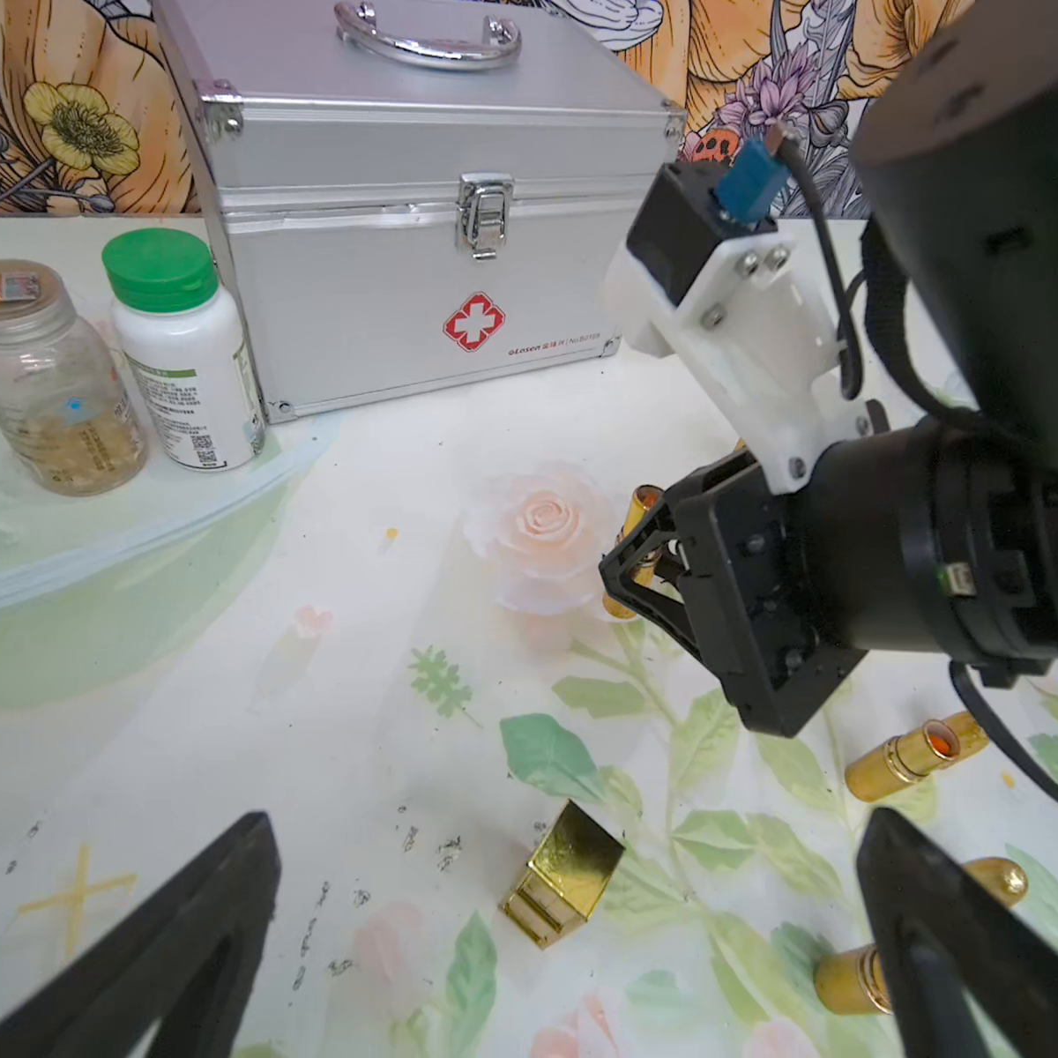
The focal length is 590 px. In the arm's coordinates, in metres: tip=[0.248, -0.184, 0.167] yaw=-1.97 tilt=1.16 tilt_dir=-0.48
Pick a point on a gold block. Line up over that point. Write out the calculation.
Gold block: pixel (555, 894)
Going straight down, the gripper lands at: (487, 953)
Offset right in the image: about 0.013 m
Offset up in the image: about 0.008 m
Image right, in the arm's axes = (cos(yaw), sin(yaw)) = (cos(-1.97), sin(-1.97)) = (-0.389, -0.921)
Image up, in the arm's axes = (-sin(yaw), cos(yaw)) = (0.921, -0.389)
Move = offset right * image right + offset up * image up = 0.013 * (-0.389, -0.921) + 0.008 * (0.921, -0.389) = (0.002, -0.015) m
Goal = tip + move = (0.248, -0.184) + (0.002, -0.015) = (0.250, -0.199) m
Distance to move = sqrt(0.002^2 + (-0.015)^2) = 0.015 m
Lined up to begin with (within 0.02 m)? 0.015 < 0.02, so yes
